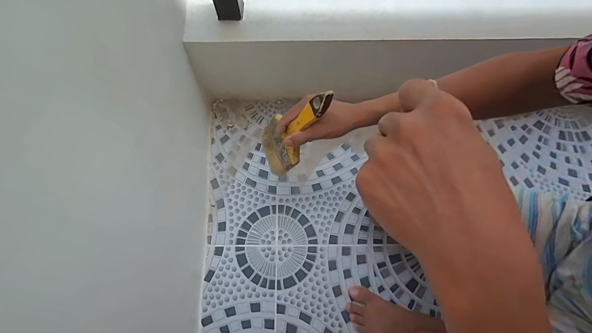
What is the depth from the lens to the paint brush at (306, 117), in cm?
46.8
